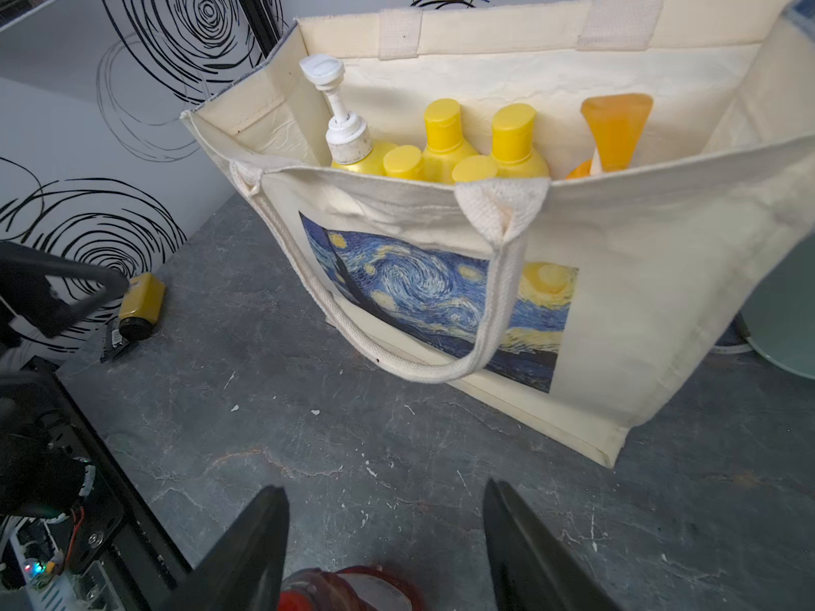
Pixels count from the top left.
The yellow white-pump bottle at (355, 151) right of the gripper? No
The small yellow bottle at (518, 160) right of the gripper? Yes
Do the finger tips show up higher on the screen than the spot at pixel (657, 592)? Yes
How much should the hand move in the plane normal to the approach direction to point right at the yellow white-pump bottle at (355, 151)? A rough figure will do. Left: 1 in, then up: 3 in
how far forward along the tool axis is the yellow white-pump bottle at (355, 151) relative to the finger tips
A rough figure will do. Around 9 in
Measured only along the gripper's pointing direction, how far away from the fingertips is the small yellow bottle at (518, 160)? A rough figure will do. Around 8 in
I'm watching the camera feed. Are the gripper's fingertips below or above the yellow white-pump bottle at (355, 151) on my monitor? Below
